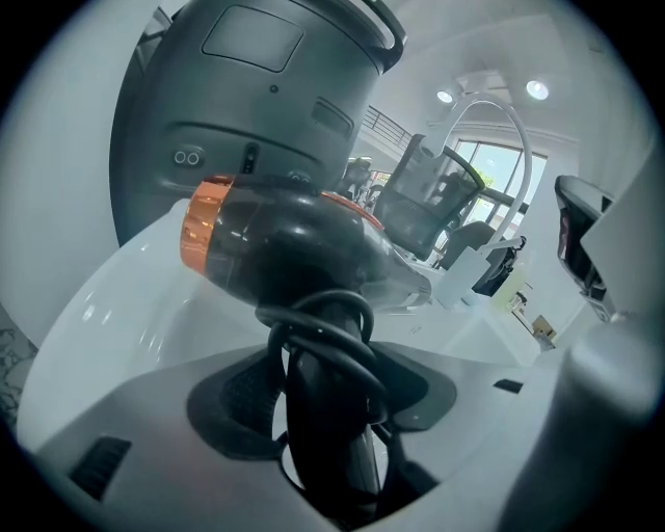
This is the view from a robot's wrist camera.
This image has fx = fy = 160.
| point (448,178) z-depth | 644 millimeters |
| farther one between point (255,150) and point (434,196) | Point (434,196) |
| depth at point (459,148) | 4262 millimeters |
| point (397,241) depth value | 946 millimeters |
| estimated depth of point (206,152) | 196 millimeters |
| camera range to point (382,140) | 4793 millimeters |
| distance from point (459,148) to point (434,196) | 7118 millimeters |
